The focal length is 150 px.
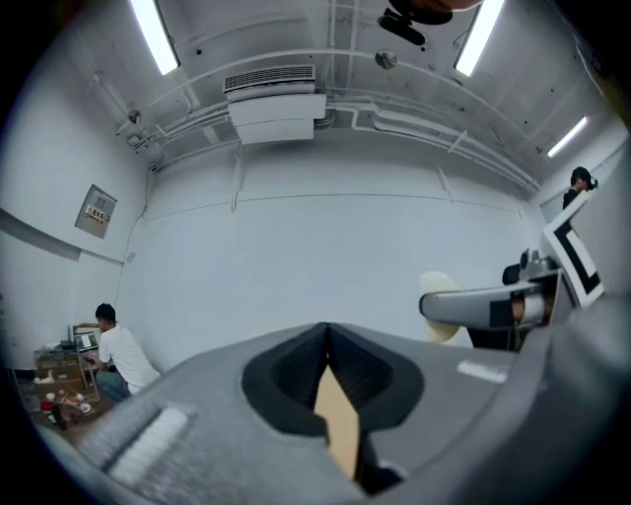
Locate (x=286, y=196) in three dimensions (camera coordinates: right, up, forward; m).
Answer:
(-0.309, 0.511, 1.336)

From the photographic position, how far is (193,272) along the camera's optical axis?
110.2cm

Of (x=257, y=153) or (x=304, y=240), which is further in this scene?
(x=257, y=153)

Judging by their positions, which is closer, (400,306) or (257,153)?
(400,306)

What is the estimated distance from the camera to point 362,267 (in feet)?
3.856

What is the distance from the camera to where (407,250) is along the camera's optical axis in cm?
123.2

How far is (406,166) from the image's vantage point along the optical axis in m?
1.536

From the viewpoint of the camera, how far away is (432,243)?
1262mm

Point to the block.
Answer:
(439, 282)

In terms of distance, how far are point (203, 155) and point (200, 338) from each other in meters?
2.164

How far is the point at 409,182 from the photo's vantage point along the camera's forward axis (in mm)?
1459

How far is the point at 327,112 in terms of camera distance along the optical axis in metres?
1.207

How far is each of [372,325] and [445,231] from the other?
1252 mm

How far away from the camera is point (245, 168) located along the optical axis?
1.473 metres

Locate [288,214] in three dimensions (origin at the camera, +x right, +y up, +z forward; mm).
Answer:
(-275, 325, 1287)

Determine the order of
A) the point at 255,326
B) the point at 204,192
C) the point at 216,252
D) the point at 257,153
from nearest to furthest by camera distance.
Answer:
1. the point at 255,326
2. the point at 216,252
3. the point at 204,192
4. the point at 257,153

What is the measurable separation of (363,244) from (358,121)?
56.86 inches

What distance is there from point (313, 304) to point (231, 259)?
77.5cm
